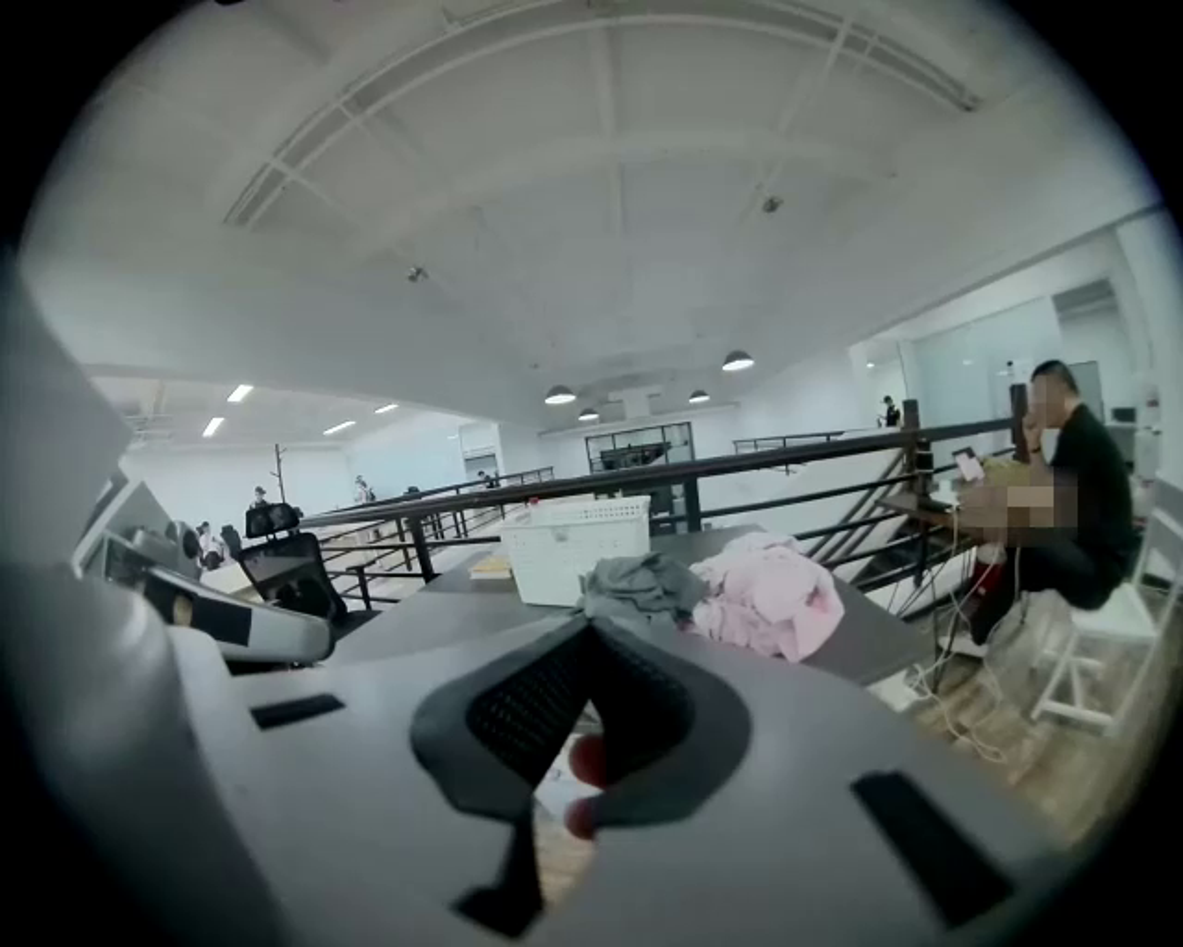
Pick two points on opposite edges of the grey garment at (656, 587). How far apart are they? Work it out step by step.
True size ~ 21.0 cm
Opposite edges: (582, 583), (706, 591)
Apparent size = sqrt((706 - 582)**2 + (591 - 583)**2) = 124 px
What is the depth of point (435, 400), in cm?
341.8
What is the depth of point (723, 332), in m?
4.393
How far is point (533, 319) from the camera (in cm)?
389.3
